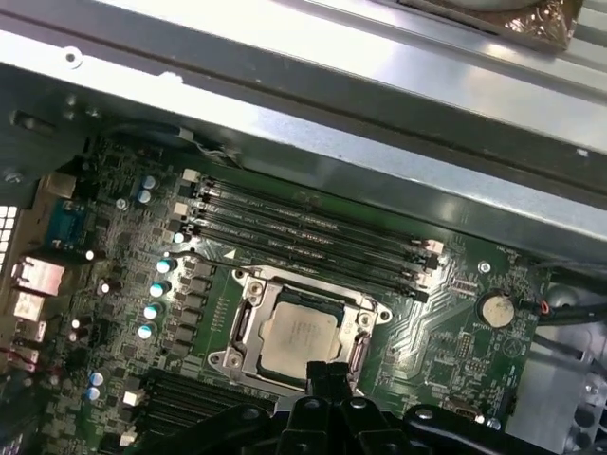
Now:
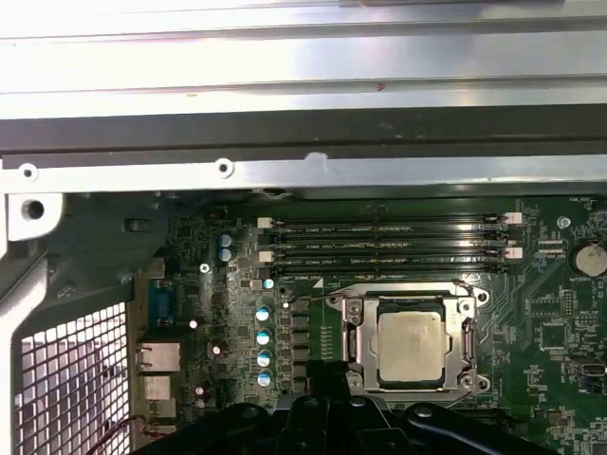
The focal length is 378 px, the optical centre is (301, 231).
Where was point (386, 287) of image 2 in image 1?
[294, 278]
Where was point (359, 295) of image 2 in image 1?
[266, 277]
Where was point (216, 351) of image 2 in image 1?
[105, 289]
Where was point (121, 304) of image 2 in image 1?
[12, 209]
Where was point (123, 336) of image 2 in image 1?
[5, 241]
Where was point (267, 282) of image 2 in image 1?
[178, 236]
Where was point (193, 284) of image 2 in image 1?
[106, 217]
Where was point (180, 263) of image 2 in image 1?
[98, 192]
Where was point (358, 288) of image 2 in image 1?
[266, 270]
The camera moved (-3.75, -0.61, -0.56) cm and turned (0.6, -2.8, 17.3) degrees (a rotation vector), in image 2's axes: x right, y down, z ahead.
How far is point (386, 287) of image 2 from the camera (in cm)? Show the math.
Match in image 1: (294, 278)
Lens distortion: small
With the camera's turn undone = (294, 278) rotated by (-0.6, 2.8, -17.3) degrees = (327, 279)
Shift in x = 327 - 386 = -59 px
Pixels from centre = 327 - 301 = 26 px
Depth = (focal length * move right - pixels from centre * move ahead) / shift = (378 * (-3.75) - 26 * (-0.56)) / (-59) = (-1417.5 - (-14.56)) / (-59) = -1402.94 / (-59) = 23.8 cm
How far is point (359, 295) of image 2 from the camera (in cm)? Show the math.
Match in image 1: (266, 277)
Lens distortion: small
With the camera's turn undone = (266, 277) rotated by (-0.6, 2.8, -17.3) degrees = (300, 286)
Shift in x = 300 - 359 = -59 px
Pixels from centre = 300 - 301 = -1 px
Depth = (focal length * move right - pixels from centre * move ahead) / shift = (378 * (-3.75) - (-1) * (-0.56)) / (-59) = (-1417.5 - 0.56) / (-59) = -1418.06 / (-59) = 24.0 cm
